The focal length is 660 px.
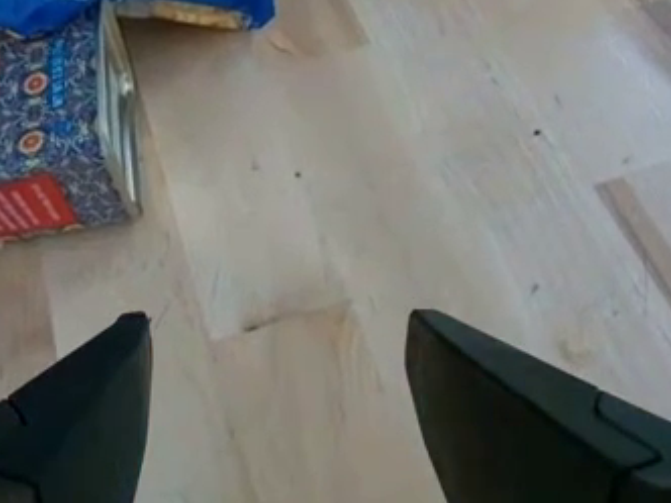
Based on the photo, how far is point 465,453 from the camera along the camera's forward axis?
0.095 metres

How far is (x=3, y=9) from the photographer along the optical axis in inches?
7.07

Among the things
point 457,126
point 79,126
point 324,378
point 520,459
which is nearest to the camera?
point 520,459

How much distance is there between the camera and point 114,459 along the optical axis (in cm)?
8.0

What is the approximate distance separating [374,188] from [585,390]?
14.2 centimetres

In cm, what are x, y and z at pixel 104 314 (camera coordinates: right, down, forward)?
(-7.1, 1.9, 19.6)

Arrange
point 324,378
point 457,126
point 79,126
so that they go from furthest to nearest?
point 457,126 > point 324,378 > point 79,126

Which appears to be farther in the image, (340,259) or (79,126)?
(340,259)

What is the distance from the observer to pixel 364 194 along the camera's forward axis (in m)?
0.219

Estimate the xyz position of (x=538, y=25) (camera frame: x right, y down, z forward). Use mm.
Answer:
(74, -84, 255)

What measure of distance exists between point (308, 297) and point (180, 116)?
0.083 m

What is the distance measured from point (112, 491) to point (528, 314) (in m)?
0.150

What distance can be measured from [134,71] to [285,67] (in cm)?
5.7

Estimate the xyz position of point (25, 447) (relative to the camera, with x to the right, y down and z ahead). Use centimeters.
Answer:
(-3.0, 1.9, 6.1)

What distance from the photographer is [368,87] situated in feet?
0.782

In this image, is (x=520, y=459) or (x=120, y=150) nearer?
(x=520, y=459)

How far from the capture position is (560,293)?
20.8cm

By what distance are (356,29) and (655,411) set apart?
0.159 m

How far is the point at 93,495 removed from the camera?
0.073 metres

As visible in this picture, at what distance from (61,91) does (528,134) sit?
15.2cm

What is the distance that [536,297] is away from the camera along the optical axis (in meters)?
0.207

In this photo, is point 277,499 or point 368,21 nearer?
point 277,499

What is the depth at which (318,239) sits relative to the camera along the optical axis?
0.693ft
